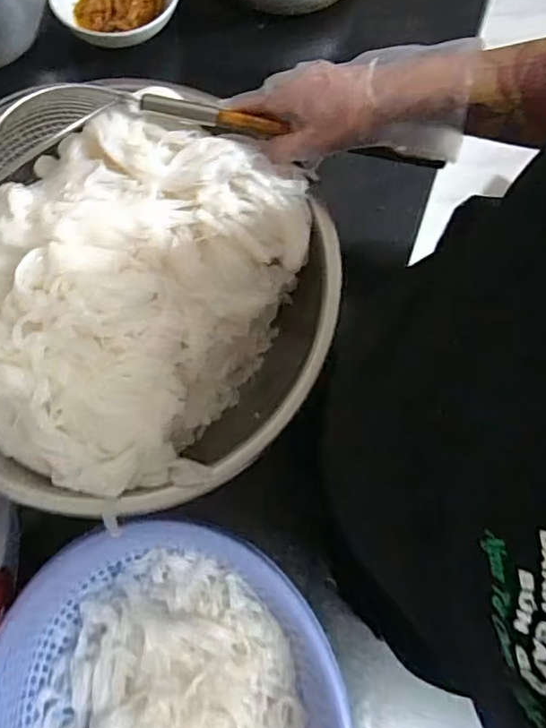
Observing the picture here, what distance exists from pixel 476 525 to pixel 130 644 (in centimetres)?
31.9

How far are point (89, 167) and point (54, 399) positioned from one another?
0.655 ft

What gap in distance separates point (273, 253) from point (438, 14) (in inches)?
20.52

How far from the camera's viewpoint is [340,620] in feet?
2.277

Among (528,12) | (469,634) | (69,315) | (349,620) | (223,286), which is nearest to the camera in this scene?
(69,315)

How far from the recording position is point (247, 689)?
583 millimetres

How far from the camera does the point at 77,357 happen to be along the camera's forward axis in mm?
461

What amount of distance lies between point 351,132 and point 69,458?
0.349m

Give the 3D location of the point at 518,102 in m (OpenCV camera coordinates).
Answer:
(0.182, -0.199, 0.418)

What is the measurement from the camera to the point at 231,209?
489 mm

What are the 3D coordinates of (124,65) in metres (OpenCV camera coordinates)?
(-0.211, -0.434, 0.719)

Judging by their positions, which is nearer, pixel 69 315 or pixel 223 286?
pixel 69 315

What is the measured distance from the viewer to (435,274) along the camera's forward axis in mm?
619

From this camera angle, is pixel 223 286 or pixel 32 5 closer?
pixel 223 286

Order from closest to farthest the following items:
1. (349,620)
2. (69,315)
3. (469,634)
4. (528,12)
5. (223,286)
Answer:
(69,315) → (223,286) → (469,634) → (349,620) → (528,12)

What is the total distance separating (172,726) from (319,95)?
0.531 meters

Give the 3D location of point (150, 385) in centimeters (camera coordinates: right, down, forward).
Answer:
(-9.9, 1.0, 46.4)

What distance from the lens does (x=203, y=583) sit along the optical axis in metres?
0.604

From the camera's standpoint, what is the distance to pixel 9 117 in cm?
39.6

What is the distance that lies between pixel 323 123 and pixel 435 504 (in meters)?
0.356

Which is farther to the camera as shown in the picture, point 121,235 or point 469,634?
point 469,634

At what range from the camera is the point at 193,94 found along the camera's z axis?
530mm

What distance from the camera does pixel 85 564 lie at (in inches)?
23.69
